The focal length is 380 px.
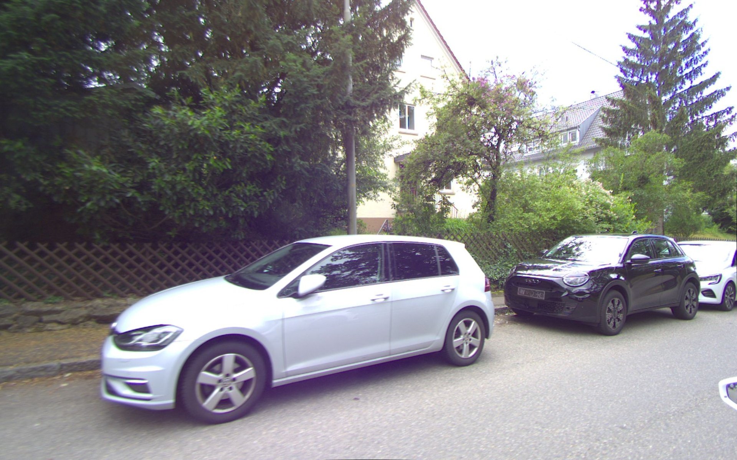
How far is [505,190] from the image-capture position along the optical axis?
38.8 ft

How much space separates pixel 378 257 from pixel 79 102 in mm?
4155

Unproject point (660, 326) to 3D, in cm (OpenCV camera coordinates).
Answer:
(472, 147, 616)

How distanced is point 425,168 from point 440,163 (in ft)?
3.62

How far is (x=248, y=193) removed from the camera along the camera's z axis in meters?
5.95

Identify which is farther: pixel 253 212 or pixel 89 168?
pixel 253 212

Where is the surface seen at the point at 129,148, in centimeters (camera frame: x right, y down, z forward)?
(-336, -113, 525)

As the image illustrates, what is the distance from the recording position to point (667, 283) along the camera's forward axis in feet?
22.3

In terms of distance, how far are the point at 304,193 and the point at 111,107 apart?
316 cm

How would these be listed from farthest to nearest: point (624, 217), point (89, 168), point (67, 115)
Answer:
point (624, 217) → point (67, 115) → point (89, 168)

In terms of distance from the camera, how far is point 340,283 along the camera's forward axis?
3485 mm

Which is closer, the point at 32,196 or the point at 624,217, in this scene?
the point at 32,196

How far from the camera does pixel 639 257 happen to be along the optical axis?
6.12 m

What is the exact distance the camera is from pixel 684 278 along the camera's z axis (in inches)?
276

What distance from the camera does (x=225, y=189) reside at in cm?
580

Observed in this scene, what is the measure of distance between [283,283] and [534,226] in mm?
8795

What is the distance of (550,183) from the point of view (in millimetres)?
10831

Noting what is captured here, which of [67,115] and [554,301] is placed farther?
[554,301]

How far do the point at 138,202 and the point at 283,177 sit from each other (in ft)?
7.96

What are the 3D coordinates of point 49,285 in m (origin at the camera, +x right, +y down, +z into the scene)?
(-4.46, 0.70, 5.24)

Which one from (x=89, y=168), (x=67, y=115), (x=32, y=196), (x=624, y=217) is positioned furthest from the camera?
(x=624, y=217)

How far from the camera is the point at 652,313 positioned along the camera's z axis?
7.23 meters

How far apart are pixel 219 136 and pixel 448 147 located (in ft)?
21.5
